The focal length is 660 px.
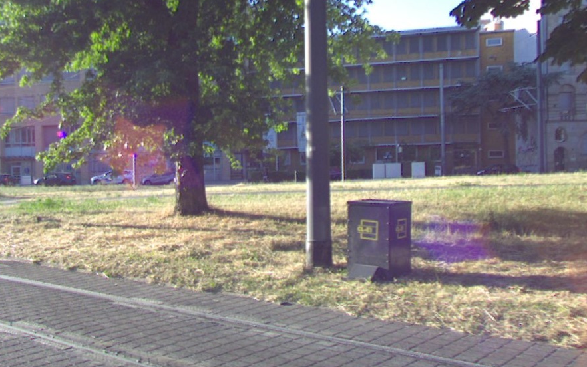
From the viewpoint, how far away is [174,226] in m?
12.2

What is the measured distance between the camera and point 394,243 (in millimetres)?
7527

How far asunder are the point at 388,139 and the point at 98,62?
67.5 meters

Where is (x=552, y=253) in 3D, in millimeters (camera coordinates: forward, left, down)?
(8807, -3181, 843)

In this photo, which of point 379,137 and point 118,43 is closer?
point 118,43

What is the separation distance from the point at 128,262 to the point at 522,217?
6.75m

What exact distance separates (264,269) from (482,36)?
7471cm

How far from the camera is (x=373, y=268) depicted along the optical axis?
7.61 meters

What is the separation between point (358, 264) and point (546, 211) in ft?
21.6

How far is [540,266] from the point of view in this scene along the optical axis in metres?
8.11

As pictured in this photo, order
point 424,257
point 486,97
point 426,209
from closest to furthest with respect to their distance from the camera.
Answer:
point 424,257, point 426,209, point 486,97

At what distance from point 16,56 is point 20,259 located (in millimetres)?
3746

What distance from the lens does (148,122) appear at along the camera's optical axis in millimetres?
11104

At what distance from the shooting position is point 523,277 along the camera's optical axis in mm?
7531

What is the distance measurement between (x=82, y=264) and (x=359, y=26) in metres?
9.81

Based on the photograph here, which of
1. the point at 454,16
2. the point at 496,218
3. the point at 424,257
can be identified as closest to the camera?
the point at 424,257

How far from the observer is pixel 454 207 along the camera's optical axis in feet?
47.1

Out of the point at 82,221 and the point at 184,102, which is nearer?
the point at 184,102

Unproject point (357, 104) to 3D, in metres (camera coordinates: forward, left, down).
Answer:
(80.34, -7.38, -9.18)

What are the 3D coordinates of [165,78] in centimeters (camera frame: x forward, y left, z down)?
(999, 197, -156)

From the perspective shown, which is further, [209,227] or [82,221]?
[82,221]

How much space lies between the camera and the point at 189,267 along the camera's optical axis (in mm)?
8580

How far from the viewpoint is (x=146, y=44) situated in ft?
39.5
